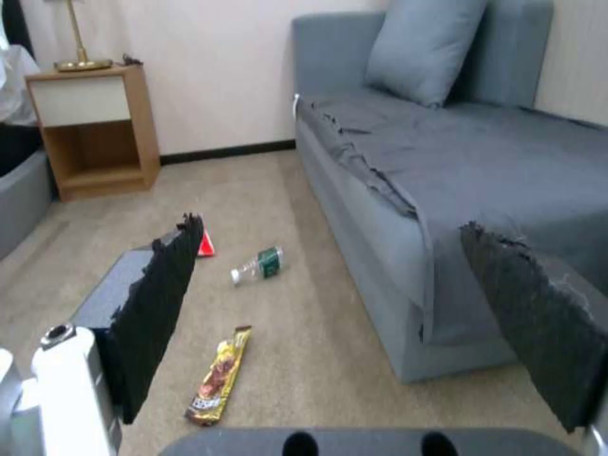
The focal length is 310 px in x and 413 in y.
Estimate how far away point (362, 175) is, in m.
0.729
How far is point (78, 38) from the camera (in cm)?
139.7
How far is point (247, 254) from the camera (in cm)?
108.6
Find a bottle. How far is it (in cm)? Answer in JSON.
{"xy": [256, 264], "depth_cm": 102.2}
